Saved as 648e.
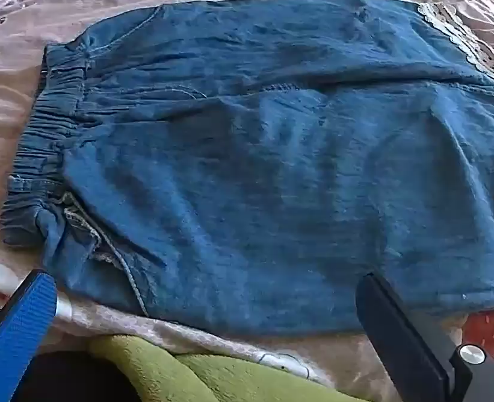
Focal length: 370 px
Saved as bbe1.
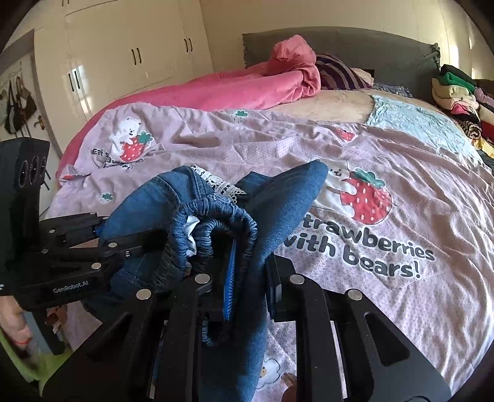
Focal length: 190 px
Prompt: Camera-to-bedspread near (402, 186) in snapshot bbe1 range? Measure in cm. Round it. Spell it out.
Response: Twenty-three centimetres

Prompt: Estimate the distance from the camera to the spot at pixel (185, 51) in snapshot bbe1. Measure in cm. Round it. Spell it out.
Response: One hundred ninety-two centimetres

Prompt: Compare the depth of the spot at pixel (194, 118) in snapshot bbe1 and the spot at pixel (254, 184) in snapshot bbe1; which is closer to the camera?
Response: The spot at pixel (254, 184) in snapshot bbe1

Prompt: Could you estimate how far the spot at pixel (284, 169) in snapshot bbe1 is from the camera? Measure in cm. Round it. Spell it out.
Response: Thirty-one centimetres

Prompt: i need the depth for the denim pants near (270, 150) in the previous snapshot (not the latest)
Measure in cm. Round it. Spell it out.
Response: Twenty-four centimetres

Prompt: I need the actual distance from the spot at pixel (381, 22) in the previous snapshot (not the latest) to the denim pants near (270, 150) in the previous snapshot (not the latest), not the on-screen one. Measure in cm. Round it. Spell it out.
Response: Twenty-five centimetres

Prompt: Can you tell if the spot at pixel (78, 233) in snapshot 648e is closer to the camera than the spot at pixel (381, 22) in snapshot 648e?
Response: Yes

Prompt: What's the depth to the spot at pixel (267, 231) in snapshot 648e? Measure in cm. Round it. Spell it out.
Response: Twenty-two centimetres

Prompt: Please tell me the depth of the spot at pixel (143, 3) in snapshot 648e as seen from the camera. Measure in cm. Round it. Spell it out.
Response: Thirty-seven centimetres

